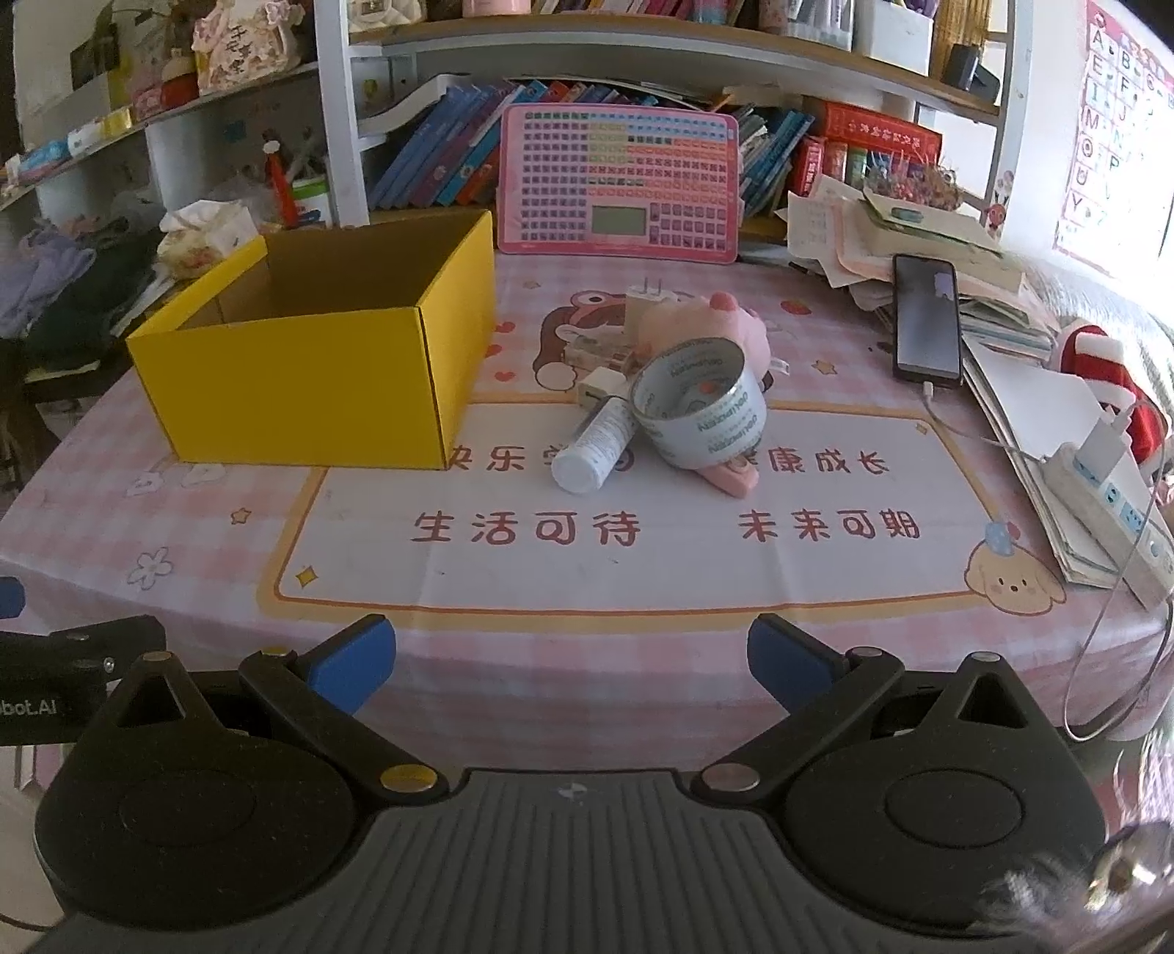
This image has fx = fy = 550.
Operator: Turning the image 90 degrees counterclockwise, in which half would the black phone land, bottom or top?
Robot: top
Operator: Turning the image 90 degrees counterclockwise, in which half would the black phone land, top or bottom?
Robot: top
